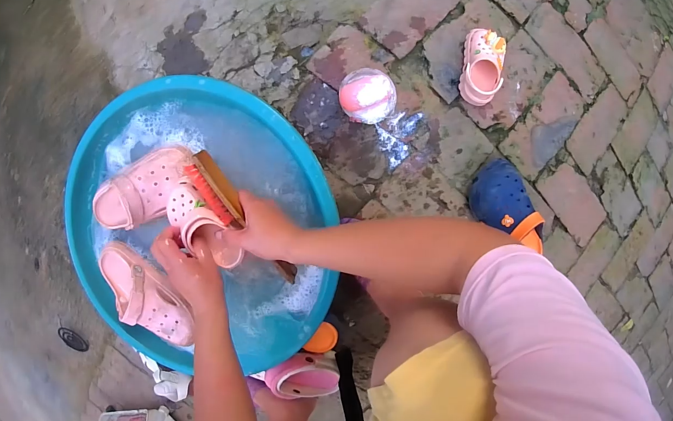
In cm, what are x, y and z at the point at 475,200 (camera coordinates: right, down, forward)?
(24.7, -1.7, 56.0)

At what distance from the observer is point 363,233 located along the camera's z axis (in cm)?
34.6

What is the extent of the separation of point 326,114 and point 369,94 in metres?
0.104

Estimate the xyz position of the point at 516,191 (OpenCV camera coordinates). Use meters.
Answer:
(0.313, -0.032, 0.521)

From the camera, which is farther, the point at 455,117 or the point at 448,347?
the point at 455,117

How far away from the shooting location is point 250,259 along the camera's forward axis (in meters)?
0.478

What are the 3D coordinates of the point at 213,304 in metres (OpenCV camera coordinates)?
(-0.154, 0.116, 0.383)

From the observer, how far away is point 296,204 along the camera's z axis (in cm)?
45.5

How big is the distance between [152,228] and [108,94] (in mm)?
320

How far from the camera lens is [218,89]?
39.3cm

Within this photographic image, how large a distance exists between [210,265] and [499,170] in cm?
47.9

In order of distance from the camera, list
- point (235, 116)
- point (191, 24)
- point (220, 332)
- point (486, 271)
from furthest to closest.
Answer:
point (191, 24) → point (235, 116) → point (220, 332) → point (486, 271)

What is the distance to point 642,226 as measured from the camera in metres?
0.596

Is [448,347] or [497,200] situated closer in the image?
[448,347]

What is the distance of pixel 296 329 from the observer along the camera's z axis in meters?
0.484

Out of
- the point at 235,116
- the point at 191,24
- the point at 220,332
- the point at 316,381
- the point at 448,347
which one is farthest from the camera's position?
the point at 316,381

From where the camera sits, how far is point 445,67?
21.05 inches

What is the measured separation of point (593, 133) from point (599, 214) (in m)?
0.191

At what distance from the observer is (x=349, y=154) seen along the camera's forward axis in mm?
577

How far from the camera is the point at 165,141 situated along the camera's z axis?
0.441 metres

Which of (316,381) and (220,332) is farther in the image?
(316,381)

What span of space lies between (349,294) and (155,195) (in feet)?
1.264

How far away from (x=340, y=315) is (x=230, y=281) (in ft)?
0.773
